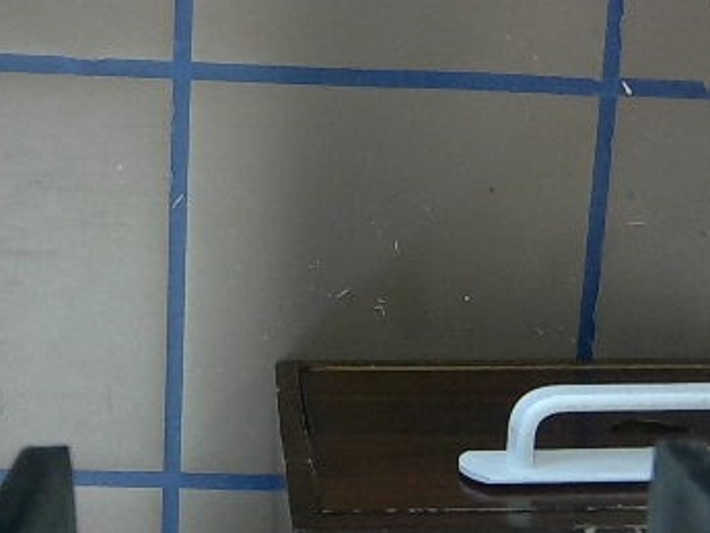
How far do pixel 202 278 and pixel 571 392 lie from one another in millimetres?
230

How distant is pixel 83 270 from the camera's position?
0.54 m

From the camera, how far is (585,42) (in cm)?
54.4

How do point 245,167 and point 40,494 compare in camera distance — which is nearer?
point 40,494

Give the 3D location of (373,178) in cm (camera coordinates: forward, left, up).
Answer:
(54.5, -1.0, 5.0)

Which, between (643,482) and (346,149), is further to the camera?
(346,149)

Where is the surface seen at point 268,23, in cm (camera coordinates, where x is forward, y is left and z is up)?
(52.3, 4.8, 13.4)

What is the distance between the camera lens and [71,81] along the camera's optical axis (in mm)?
518

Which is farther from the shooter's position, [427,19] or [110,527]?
[110,527]

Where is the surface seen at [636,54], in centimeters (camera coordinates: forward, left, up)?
(54.8, -15.8, 12.0)

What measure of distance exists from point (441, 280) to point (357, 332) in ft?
0.19

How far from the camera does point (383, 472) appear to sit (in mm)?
407

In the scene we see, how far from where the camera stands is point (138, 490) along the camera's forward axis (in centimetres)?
56.6

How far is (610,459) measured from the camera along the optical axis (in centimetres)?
41.3

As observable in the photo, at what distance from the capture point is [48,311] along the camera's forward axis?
540mm

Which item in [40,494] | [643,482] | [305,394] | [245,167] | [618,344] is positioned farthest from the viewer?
[618,344]

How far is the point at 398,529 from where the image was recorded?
355mm

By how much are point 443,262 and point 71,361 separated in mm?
222

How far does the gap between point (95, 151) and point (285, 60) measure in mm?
117

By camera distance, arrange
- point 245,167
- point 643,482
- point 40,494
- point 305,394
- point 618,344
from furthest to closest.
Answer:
point 618,344 → point 245,167 → point 305,394 → point 643,482 → point 40,494

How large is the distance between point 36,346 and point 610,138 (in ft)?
1.14

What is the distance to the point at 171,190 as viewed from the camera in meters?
0.54

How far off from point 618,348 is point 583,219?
8.1 centimetres
